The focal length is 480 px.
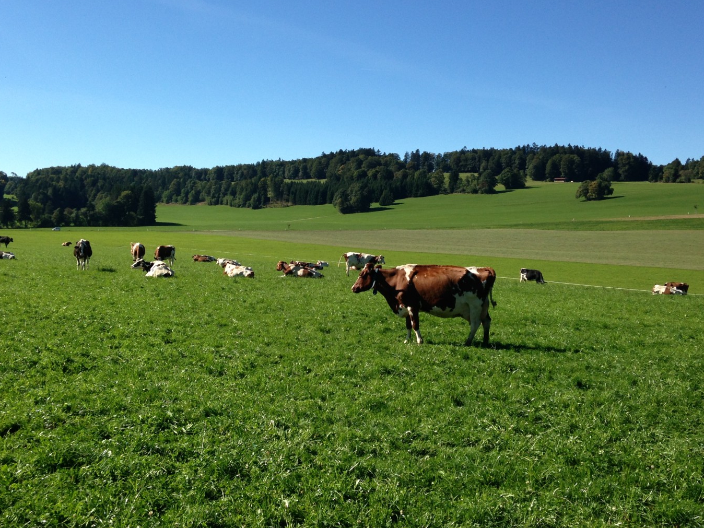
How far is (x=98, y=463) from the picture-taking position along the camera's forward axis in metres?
6.47

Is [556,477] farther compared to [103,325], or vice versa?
[103,325]

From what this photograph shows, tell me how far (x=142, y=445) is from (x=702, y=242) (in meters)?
77.3

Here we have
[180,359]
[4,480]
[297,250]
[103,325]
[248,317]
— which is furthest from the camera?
[297,250]

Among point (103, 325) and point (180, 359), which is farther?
point (103, 325)

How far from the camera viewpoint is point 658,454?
24.6ft

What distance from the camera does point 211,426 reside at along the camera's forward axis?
769cm

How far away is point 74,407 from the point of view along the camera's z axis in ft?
26.3

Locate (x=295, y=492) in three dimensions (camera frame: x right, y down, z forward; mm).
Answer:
(-718, 2902, 6191)

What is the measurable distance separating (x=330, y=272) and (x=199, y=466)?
3114cm

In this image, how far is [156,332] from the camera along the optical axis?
43.0 feet

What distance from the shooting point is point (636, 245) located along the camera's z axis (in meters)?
66.2

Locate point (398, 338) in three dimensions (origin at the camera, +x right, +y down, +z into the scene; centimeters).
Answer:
(135, 217, 1422)

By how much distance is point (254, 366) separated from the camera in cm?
1087

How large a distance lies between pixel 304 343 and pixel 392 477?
264 inches

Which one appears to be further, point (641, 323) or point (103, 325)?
point (641, 323)

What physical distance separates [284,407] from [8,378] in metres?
5.26

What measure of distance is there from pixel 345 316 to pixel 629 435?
998cm

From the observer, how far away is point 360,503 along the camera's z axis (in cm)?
604

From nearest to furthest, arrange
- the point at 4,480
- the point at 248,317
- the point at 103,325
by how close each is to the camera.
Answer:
the point at 4,480
the point at 103,325
the point at 248,317

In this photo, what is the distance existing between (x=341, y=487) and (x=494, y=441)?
2.79 metres

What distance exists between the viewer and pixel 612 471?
7.02 meters

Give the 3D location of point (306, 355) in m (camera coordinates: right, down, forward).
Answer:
(-1.11, 2.24, 11.79)
